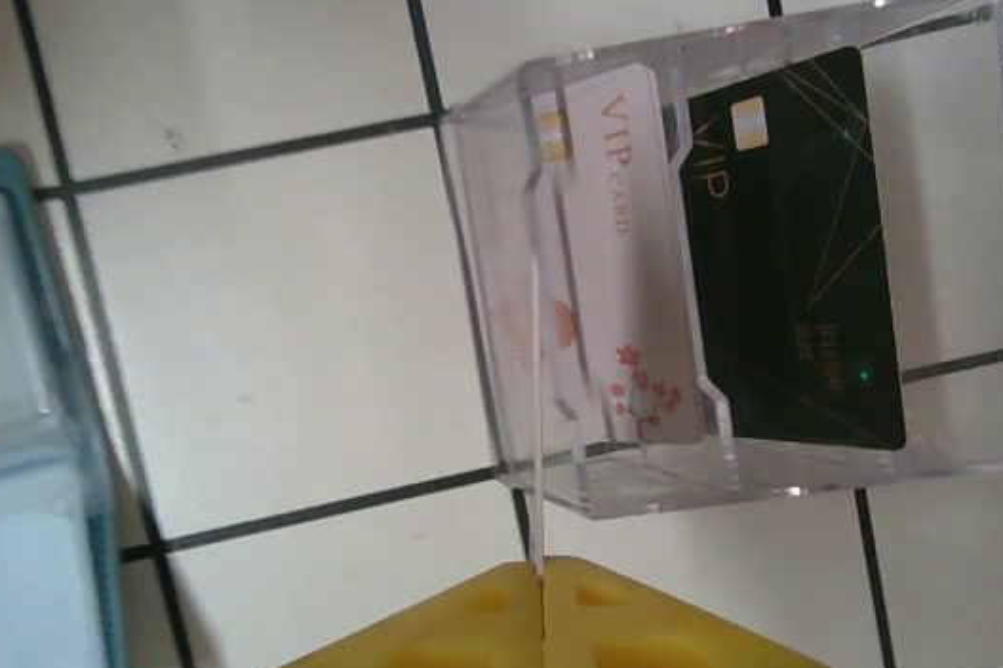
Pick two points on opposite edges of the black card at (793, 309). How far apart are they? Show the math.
True size ≈ 8.5 cm
Opposite edges: (767, 74), (809, 443)
Size in pixels = √((809 - 767)² + (443 - 74)²) = 371 px
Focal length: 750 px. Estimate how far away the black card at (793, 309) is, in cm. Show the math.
Depth = focal length × true size / size in pixels = 750 × 8.5 / 371 = 17.2 cm
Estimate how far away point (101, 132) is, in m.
0.198
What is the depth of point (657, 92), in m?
0.163
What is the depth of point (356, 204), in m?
0.205
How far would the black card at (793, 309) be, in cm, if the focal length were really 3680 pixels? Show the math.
Depth = focal length × true size / size in pixels = 3680 × 8.5 / 371 = 84.3 cm
